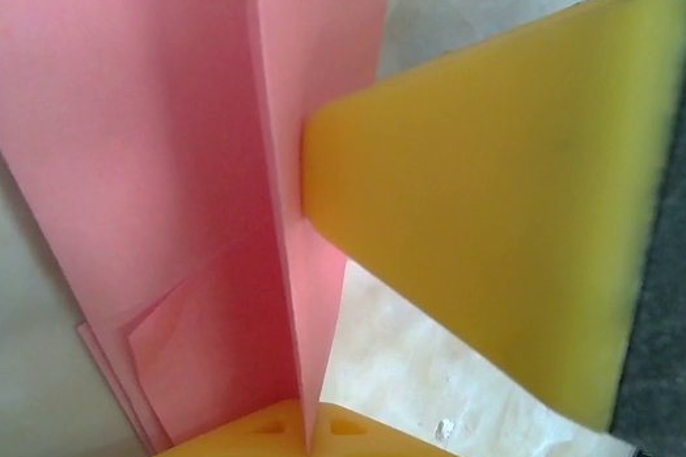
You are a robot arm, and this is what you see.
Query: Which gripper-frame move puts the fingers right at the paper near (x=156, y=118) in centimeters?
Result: Travel 2.2 cm left, 5.5 cm up and 0.5 cm forward.
